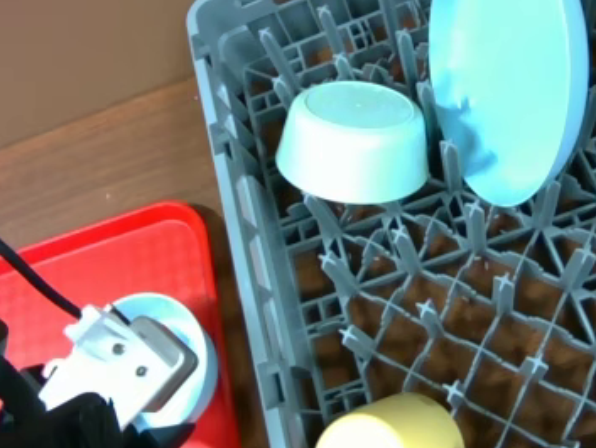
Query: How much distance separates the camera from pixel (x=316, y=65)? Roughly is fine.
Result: 0.52m
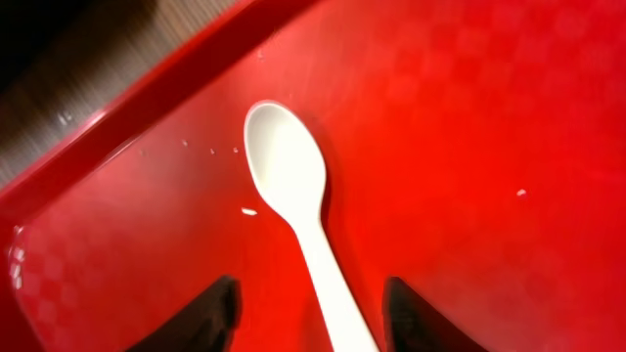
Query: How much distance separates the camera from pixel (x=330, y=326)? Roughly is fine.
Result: 0.15m
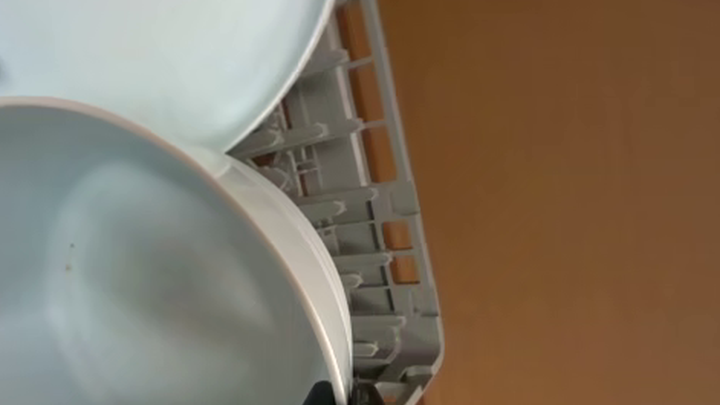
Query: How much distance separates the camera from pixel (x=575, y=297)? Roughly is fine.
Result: 0.53m
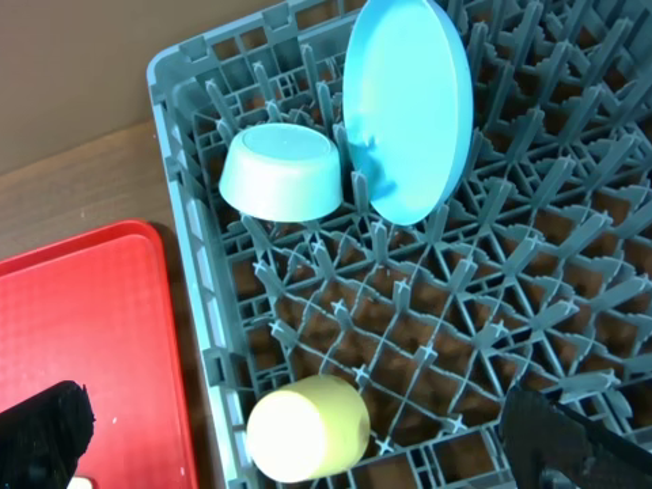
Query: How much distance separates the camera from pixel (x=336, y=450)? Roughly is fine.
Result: 0.30m
